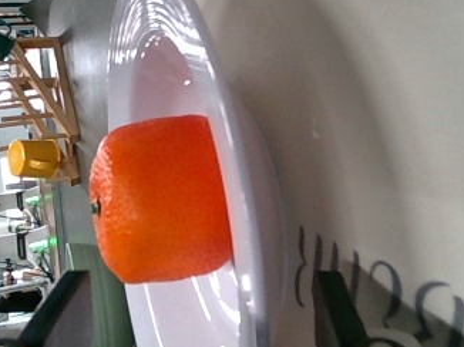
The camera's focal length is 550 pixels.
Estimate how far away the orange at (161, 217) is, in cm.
21.7
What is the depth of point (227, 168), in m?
0.143
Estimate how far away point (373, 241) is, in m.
0.147
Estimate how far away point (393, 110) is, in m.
0.135
